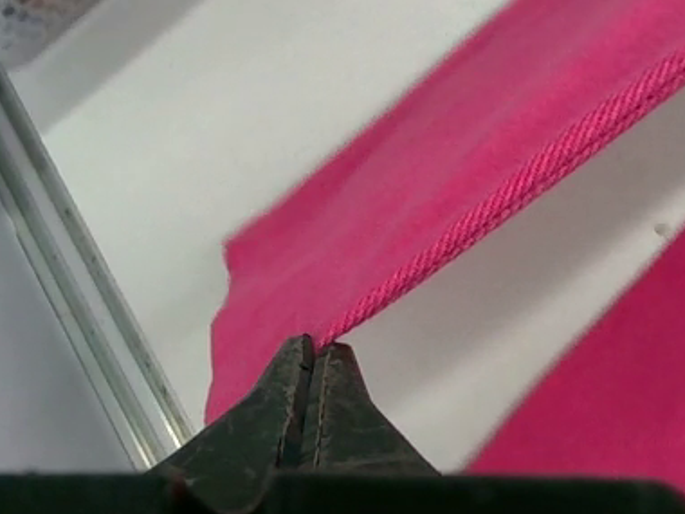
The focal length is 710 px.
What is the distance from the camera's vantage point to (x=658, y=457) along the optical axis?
31.6 centimetres

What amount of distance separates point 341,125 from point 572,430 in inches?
7.30

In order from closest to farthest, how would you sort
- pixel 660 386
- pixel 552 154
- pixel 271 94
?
pixel 552 154 < pixel 660 386 < pixel 271 94

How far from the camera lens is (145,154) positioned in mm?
387

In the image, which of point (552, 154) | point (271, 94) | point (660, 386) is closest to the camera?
point (552, 154)

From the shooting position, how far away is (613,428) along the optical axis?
321 millimetres

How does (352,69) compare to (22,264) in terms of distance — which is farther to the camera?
(22,264)

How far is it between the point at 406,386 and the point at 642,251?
12.7 cm

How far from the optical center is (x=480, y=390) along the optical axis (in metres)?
0.338

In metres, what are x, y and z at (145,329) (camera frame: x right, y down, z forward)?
(-0.106, 0.039, 0.381)

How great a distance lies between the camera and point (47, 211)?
412 mm

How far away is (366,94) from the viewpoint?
1.178ft

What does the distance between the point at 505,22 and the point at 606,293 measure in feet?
0.453

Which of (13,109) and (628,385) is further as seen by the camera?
(13,109)

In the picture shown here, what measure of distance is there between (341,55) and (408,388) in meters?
0.171

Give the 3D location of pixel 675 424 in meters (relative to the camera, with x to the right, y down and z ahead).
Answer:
(0.150, 0.076, 0.315)

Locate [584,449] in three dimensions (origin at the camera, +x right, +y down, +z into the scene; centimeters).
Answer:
(11.2, 8.9, 32.3)

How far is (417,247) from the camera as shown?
14.4cm

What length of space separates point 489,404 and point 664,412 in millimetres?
78

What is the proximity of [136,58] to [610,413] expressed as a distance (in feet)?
1.003

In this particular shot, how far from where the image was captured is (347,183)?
35.0 centimetres

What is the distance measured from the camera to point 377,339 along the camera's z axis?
35.1cm
